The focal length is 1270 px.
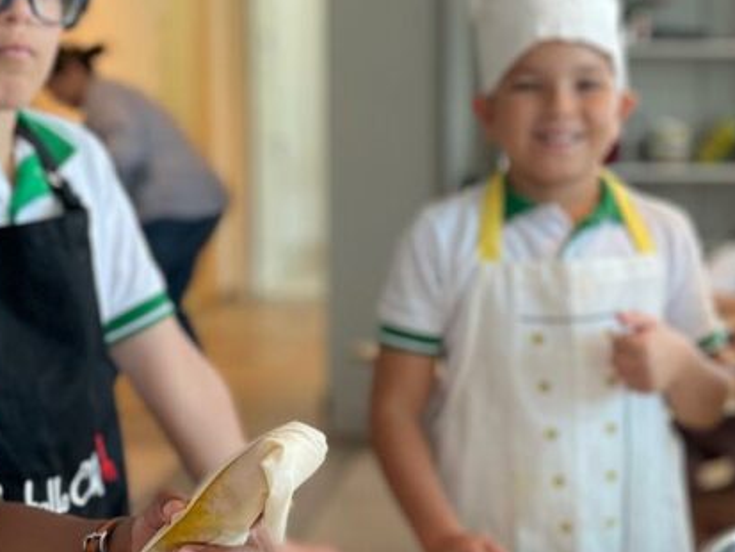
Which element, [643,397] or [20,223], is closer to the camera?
[20,223]

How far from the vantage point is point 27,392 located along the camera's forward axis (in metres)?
1.26

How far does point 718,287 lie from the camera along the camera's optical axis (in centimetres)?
406

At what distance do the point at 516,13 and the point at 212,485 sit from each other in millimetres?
1011

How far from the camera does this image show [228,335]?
8.32m

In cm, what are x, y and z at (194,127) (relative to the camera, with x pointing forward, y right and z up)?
(983, -127, 111)

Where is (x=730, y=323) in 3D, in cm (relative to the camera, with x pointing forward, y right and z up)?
(368, 108, -14)

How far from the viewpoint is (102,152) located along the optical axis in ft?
4.87

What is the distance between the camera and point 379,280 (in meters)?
5.70

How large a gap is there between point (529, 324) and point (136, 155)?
1.27 m

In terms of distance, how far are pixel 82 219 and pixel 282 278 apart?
8901 mm

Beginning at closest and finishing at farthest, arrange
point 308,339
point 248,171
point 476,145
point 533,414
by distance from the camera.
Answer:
1. point 533,414
2. point 476,145
3. point 308,339
4. point 248,171

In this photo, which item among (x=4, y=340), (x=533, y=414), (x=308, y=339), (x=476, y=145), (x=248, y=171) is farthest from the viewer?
(x=248, y=171)

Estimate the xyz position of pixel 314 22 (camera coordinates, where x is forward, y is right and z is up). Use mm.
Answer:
(10122, -397, 1978)

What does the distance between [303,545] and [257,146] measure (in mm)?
8509

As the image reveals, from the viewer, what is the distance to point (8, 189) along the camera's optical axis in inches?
52.9

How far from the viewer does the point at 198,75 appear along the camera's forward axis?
9.73m

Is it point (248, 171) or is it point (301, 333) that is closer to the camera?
point (301, 333)

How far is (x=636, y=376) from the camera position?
5.15 ft

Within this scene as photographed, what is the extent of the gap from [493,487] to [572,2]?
65 centimetres

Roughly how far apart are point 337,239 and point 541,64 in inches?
159

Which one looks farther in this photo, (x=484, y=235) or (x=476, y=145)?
(x=476, y=145)

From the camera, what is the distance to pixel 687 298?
1740 mm
